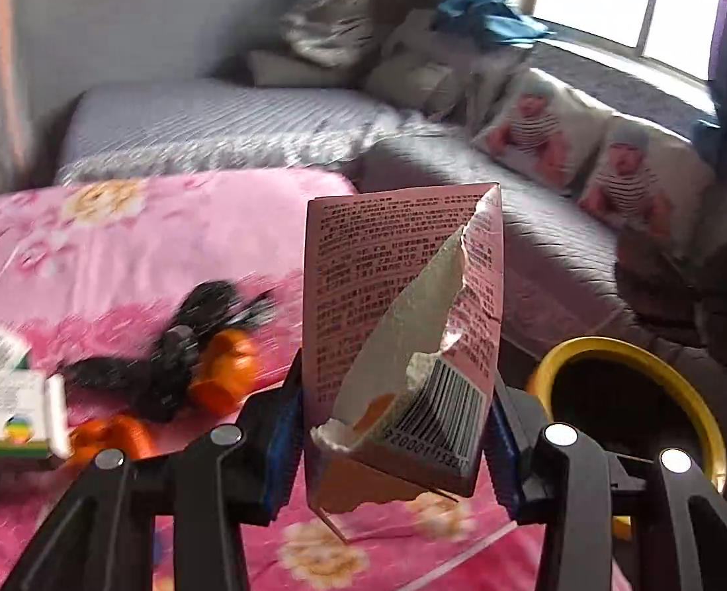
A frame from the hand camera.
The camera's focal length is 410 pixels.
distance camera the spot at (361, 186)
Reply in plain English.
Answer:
From the viewpoint of this photo, the spot at (361, 186) is 126.9 centimeters away.
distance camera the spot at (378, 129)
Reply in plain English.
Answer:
From the viewpoint of this photo, the spot at (378, 129) is 128.6 centimeters away.
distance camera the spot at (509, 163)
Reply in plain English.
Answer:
From the viewpoint of this photo, the spot at (509, 163) is 121.0 centimeters away.
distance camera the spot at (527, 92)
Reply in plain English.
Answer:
From the viewpoint of this photo, the spot at (527, 92) is 121.7 centimeters away.
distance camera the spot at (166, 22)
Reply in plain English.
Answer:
From the viewpoint of this photo, the spot at (166, 22) is 136.1 centimeters away.
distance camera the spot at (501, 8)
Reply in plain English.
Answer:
From the viewpoint of this photo, the spot at (501, 8) is 141.3 centimeters away.
